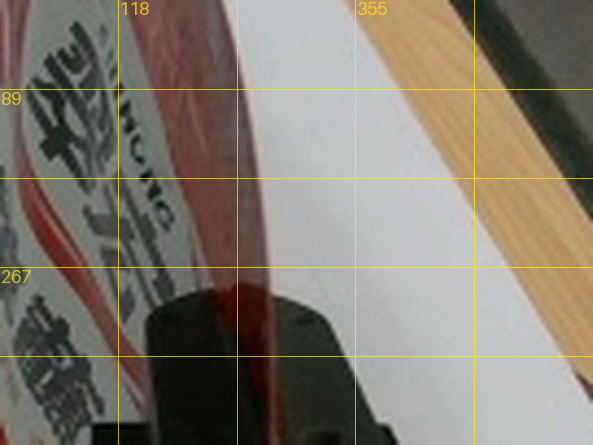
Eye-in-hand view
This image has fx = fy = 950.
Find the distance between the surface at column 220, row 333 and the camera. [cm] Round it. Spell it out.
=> Ten centimetres.
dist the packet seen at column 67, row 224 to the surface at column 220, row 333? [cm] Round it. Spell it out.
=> Six centimetres.
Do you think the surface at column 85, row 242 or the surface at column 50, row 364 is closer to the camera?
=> The surface at column 85, row 242.
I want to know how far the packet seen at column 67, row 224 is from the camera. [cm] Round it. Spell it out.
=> Fifteen centimetres.
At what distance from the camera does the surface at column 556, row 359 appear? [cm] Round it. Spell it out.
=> Forty-three centimetres.
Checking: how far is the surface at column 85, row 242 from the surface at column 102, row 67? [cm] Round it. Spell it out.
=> Three centimetres.
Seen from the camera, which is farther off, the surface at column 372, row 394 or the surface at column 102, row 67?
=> The surface at column 372, row 394.
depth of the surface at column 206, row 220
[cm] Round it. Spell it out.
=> Ten centimetres.
